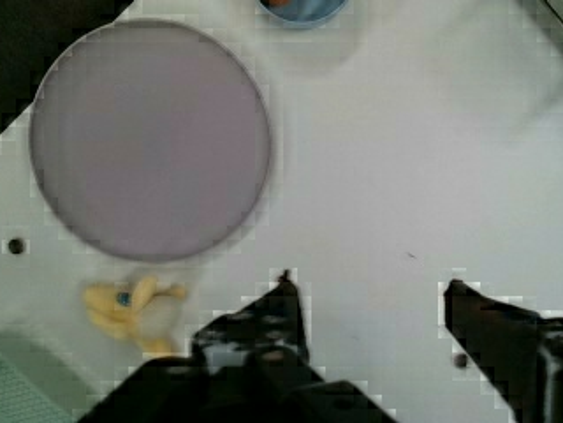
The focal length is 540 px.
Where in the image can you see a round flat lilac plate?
[150,138]

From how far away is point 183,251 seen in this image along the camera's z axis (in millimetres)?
509

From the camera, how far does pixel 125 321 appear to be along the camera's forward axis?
51.6cm

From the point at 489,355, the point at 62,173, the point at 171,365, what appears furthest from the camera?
the point at 62,173

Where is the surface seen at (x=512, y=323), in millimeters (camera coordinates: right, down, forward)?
(59, 29, 141)

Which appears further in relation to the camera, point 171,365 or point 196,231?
point 196,231

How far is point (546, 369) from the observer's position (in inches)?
4.87

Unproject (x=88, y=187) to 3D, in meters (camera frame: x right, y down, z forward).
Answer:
(-0.181, -0.022, 0.507)

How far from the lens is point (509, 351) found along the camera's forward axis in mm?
142

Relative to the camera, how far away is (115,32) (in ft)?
1.654

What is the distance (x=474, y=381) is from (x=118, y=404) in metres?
0.499

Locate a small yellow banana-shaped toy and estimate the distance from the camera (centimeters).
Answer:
[131,305], 51.6 centimeters

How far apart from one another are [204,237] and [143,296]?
8.3 centimetres

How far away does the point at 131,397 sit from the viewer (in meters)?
0.094

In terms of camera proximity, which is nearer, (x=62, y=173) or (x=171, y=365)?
(x=171, y=365)

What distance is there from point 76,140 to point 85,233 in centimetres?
8.8

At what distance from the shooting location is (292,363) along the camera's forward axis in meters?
0.107

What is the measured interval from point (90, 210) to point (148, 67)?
0.474 ft

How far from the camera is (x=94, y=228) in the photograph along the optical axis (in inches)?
19.92
